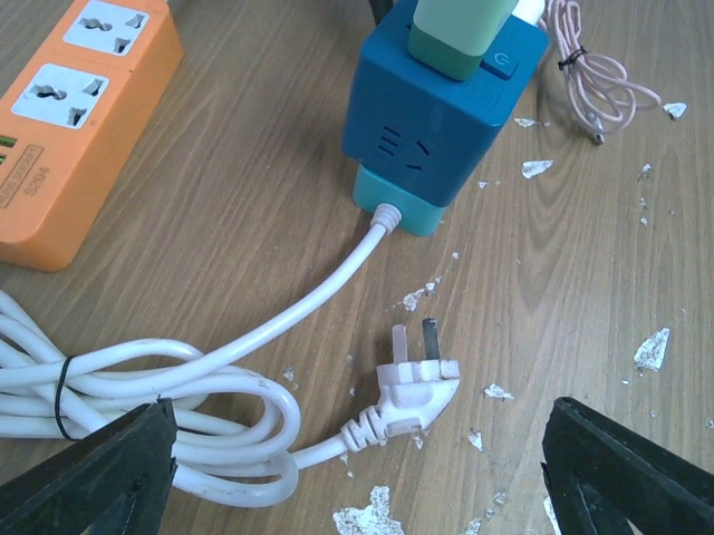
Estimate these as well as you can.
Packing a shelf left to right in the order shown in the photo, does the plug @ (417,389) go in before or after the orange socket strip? After.
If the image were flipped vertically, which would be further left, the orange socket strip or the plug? The orange socket strip.
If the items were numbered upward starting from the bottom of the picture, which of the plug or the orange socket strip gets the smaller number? The plug.
